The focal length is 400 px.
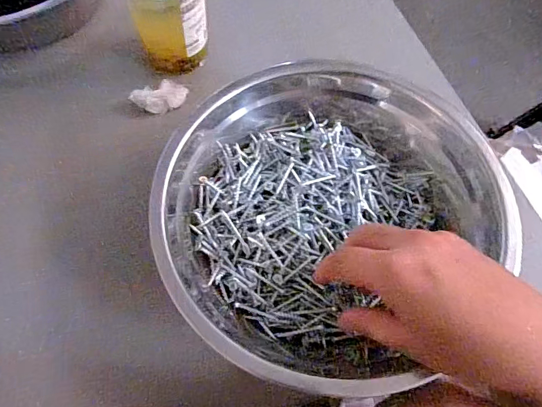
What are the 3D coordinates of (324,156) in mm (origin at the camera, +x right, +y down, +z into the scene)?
(44, -39, 330)

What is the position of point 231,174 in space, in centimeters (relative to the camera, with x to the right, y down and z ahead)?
(-3.3, -2.4, 32.9)

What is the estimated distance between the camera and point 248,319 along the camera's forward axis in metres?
0.294

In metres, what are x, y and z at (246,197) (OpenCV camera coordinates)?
(-0.020, -0.005, 0.317)

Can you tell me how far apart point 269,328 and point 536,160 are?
2.032ft

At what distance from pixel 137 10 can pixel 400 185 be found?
288 millimetres

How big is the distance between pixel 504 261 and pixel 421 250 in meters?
0.085

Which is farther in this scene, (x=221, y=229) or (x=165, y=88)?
(x=165, y=88)

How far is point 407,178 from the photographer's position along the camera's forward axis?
349 mm

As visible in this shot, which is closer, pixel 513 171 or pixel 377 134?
pixel 377 134

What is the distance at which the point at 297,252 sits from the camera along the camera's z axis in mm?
297

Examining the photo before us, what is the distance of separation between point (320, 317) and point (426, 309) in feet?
0.293

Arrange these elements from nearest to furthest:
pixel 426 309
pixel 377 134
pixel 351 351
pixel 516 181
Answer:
pixel 426 309, pixel 351 351, pixel 377 134, pixel 516 181

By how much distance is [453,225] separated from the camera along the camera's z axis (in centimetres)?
32.7

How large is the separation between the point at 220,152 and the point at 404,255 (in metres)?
0.185

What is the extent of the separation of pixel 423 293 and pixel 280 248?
0.359 feet

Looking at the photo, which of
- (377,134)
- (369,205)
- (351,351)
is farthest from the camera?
(377,134)

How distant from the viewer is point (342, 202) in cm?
32.3

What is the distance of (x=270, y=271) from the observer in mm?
294

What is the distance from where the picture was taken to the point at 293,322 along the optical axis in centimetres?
29.3

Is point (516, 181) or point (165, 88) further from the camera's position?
point (516, 181)

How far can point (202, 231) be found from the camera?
0.306 metres

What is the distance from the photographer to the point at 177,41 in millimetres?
387
